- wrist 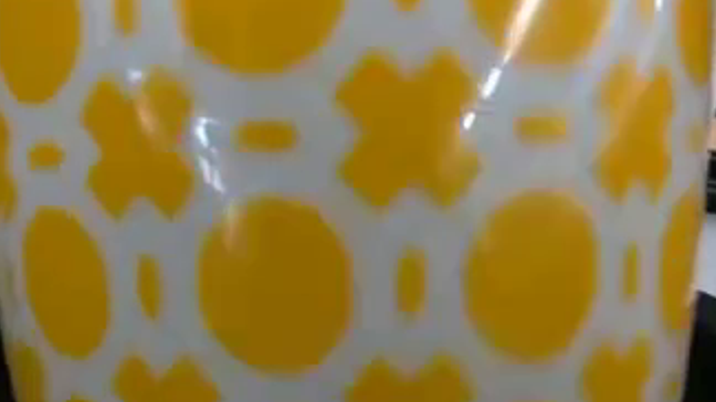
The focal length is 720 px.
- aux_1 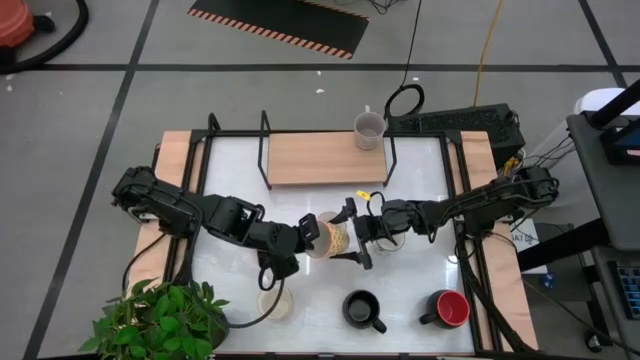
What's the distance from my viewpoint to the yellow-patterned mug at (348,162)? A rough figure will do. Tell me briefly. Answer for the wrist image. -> Approximately 6 cm.
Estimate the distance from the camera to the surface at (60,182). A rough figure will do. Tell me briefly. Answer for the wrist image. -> 6 cm, roughly.
